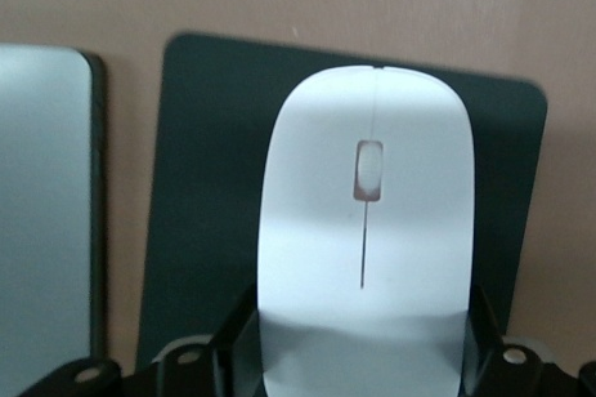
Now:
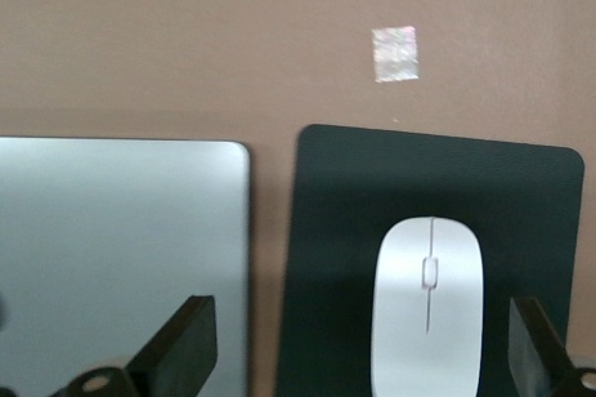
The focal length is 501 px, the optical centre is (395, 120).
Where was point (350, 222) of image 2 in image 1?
[232, 163]
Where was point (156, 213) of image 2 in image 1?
out of view
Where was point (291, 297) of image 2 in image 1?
[154, 256]
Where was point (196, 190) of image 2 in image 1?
[24, 110]
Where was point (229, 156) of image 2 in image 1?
[70, 68]
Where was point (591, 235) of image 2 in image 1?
[550, 197]
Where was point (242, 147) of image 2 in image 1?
[85, 56]
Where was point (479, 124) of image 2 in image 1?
[408, 41]
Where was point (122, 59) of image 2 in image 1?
out of view
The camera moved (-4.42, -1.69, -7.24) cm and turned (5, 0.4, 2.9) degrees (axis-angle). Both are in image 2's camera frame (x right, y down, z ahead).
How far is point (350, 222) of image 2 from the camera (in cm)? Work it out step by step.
In image 1: (232, 163)
Lens distortion: small
Without the rotation = (232, 163) rotated by (-5, -0.4, -2.9) degrees = (230, 216)
Parallax in x = 230 - 350 = -120 px
Pixels from centre = 230 - 395 = -165 px
Depth = (focal length * move right - pixels from centre * move ahead) / parallax = (501 * (-4.42) - (-165) * (-7.24)) / (-120) = (-2214.42 - 1194.6) / (-120) = -3409.02 / (-120) = 28.4 cm
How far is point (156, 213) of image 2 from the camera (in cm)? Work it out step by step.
In image 1: out of view, so can't triangulate
Depth by eye ~ 27.6 cm
